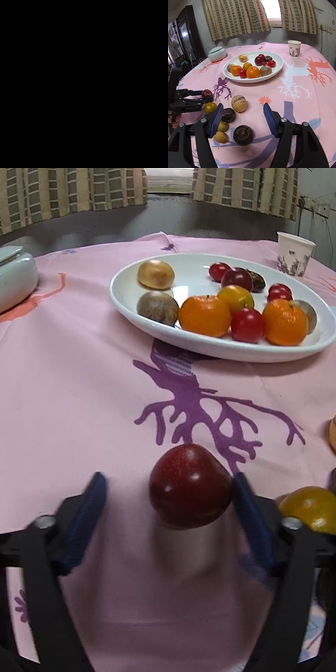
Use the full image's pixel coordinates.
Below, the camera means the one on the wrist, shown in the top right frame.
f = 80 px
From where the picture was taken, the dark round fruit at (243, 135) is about thirteen centimetres away.
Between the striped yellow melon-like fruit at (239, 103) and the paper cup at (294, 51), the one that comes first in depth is the striped yellow melon-like fruit.
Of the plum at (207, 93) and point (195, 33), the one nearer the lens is the plum at (207, 93).
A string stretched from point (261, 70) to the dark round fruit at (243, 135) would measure twenty centimetres.
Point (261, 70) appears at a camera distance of twenty-six centimetres.
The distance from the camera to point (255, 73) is twenty-five centimetres.
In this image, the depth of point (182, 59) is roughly one hundred twenty-six centimetres.
